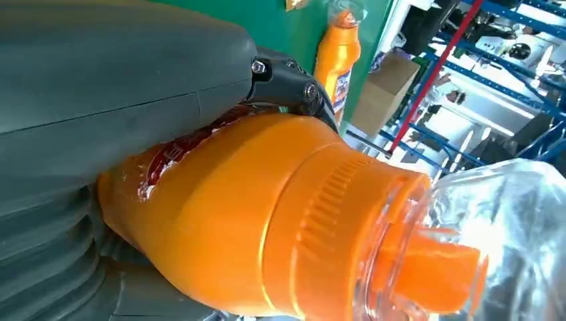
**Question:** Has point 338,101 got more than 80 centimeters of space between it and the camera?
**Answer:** no

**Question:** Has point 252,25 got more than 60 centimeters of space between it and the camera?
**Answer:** no

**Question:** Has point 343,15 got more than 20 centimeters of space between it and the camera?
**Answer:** yes

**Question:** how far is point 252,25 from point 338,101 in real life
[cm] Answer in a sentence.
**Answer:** The straight-line distance between point 338,101 and point 252,25 is 29 centimeters.

